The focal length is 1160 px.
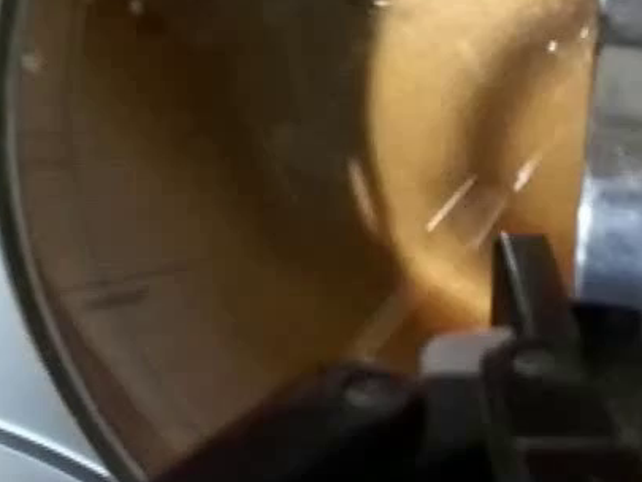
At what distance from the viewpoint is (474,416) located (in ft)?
0.401

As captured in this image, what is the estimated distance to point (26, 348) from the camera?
377 millimetres

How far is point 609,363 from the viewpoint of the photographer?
0.148 m

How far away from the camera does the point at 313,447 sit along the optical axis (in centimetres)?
11.2
